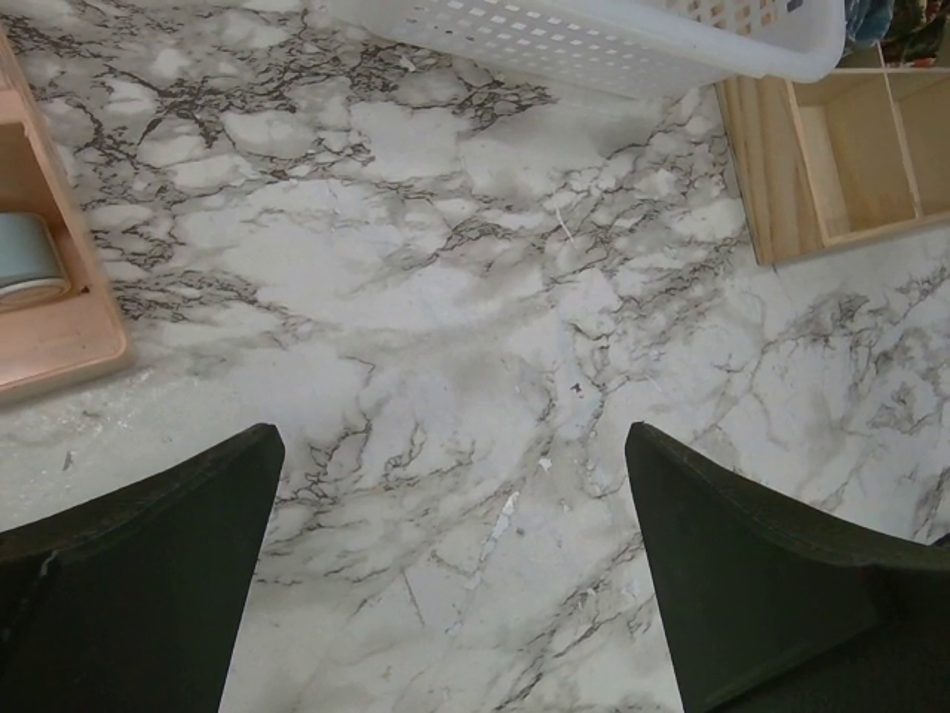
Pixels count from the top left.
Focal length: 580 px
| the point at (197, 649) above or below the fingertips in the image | below |
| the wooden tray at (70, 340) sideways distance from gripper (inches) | left: 6.0 |
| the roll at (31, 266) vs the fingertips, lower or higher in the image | higher |
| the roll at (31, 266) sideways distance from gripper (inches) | left: 5.8 |
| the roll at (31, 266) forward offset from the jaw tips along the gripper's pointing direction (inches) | 2.8 |
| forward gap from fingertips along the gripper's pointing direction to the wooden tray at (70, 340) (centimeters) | 7.0 |
